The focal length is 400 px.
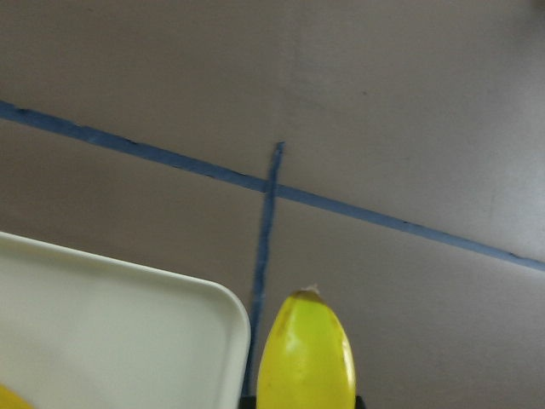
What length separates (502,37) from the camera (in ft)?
1.538

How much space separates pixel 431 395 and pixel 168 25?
36.8cm

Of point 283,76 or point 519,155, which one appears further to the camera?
point 519,155

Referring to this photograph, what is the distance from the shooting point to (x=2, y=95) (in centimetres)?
22.9

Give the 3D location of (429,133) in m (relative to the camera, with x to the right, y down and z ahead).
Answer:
(0.154, -0.072, 0.389)

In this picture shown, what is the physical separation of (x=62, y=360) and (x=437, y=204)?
0.332 meters

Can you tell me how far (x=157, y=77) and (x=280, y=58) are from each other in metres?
0.103

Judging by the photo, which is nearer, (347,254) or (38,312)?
(38,312)

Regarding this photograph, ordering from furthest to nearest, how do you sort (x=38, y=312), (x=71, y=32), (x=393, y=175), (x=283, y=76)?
(x=393, y=175) → (x=283, y=76) → (x=71, y=32) → (x=38, y=312)

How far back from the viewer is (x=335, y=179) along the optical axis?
1.080 ft

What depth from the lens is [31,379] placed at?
21.6 centimetres

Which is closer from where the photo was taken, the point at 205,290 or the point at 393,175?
the point at 205,290

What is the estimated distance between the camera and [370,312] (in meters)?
0.329

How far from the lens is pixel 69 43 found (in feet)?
0.816

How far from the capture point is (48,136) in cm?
23.7

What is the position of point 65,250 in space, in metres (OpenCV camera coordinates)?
(-0.117, 0.025, 0.224)

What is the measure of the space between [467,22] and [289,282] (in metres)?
0.363

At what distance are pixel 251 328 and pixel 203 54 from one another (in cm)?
20.1

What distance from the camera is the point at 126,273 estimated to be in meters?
0.242

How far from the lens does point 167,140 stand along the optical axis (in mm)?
269

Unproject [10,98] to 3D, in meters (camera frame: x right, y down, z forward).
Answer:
(-0.153, -0.063, 0.230)

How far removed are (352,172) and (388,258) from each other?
0.267 ft

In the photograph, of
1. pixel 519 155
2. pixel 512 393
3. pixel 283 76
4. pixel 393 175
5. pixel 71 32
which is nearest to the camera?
pixel 71 32
